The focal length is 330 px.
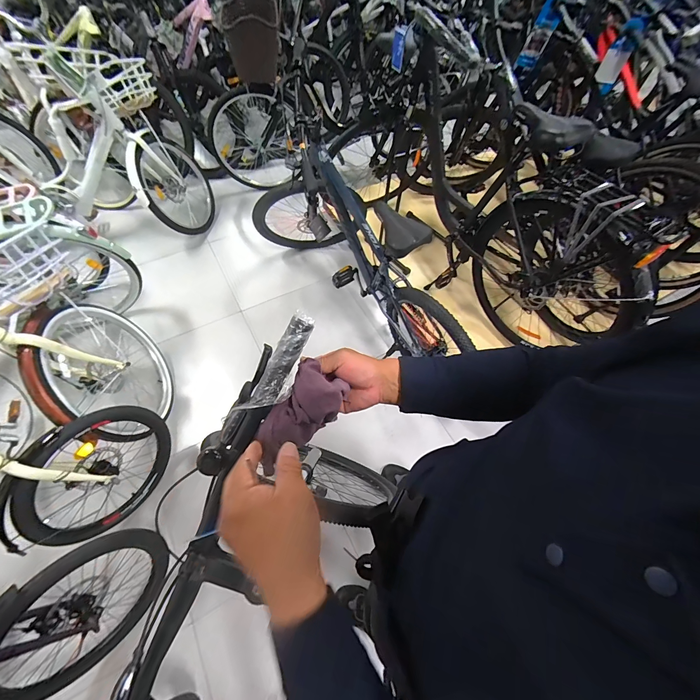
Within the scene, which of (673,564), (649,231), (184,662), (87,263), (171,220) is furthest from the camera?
(171,220)

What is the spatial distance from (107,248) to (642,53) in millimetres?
2485

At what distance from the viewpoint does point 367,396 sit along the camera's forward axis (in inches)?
18.66

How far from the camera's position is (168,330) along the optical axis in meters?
1.75

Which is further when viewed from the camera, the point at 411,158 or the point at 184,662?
the point at 411,158

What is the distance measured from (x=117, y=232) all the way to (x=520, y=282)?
7.801 feet

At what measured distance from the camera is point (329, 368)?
1.524ft

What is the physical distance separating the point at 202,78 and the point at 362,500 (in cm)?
263.0

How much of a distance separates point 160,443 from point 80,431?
1.012 ft

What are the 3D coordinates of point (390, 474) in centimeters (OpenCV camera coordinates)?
(17.2, 52.6, 138.6)

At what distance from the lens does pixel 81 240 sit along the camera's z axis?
1266 millimetres

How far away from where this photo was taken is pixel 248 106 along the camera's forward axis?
214.3 cm

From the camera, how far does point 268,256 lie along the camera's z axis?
76.68 inches

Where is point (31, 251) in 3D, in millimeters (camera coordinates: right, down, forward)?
(-1040, -323, 1069)

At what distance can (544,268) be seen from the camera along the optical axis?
1.31 metres

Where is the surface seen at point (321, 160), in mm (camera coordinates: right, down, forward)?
(-109, -728, 1259)

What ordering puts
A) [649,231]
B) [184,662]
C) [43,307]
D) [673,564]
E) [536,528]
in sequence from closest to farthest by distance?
1. [673,564]
2. [536,528]
3. [649,231]
4. [184,662]
5. [43,307]

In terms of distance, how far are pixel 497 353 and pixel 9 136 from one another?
101.08 inches

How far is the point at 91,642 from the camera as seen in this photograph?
3.234 ft

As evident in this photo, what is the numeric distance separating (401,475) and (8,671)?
1.24 meters

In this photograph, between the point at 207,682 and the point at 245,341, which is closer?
the point at 207,682

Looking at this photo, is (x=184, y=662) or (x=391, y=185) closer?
(x=184, y=662)

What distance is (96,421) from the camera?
1.07 meters
